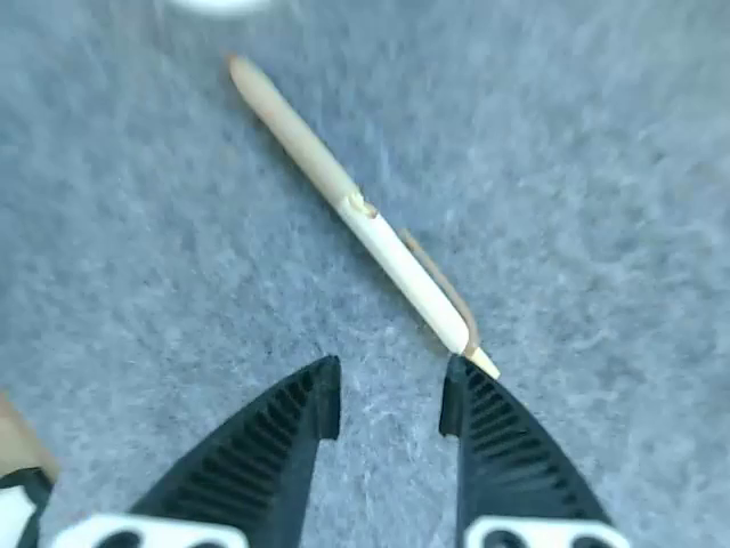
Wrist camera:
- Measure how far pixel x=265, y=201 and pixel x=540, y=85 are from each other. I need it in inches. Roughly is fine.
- 4in or so.
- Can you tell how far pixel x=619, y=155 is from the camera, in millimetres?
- 179mm or so.
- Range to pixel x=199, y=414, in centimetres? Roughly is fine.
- Around 17cm.
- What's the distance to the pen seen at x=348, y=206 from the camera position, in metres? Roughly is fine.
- It's 0.17m away.
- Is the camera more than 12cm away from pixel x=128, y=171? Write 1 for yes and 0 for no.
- 1
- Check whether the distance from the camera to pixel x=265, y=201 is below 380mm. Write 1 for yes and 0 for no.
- 1
